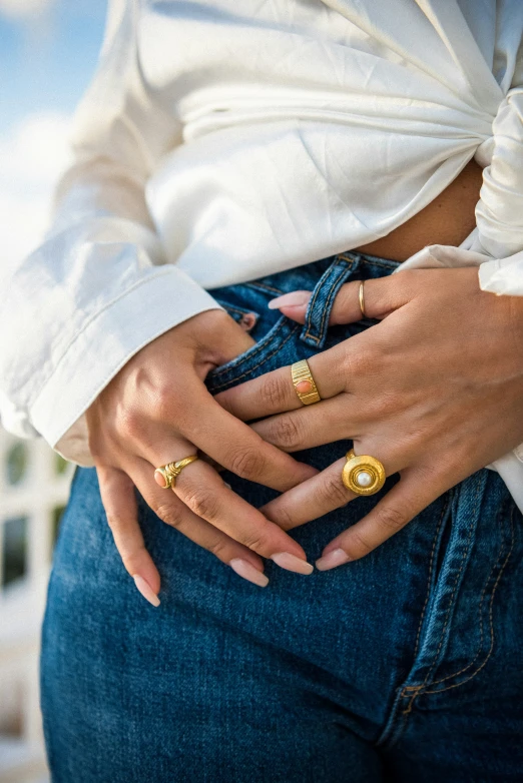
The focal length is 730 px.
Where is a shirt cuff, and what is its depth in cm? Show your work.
Location: (110, 353)
Edges: (42, 434), (182, 271)
Size in pixels = √((182 − 42)² + (434 − 271)²) = 215 px
Actual size ≈ 10.2 cm
Distance = focal length × actual size / size in pixels = 730 × 10.2 / 215 = 34.6 cm
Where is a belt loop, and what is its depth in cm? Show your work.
Location: (327, 298)
Edges: (307, 343), (347, 252)
Size in pixels = √((347 − 307)² + (343 − 252)²) = 99 px
Actual size ≈ 4.6 cm
Distance = focal length × actual size / size in pixels = 730 × 4.6 / 99 = 33.9 cm
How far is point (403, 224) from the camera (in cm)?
34.9
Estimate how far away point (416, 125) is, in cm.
32.6
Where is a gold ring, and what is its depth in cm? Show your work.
Location: (363, 474)
Edges: (345, 458), (381, 488)
Size in pixels = √((381 − 345)² + (488 − 458)²) = 47 px
Actual size ≈ 2.0 cm
Distance = focal length × actual size / size in pixels = 730 × 2.0 / 47 = 31.1 cm
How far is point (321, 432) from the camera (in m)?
0.325
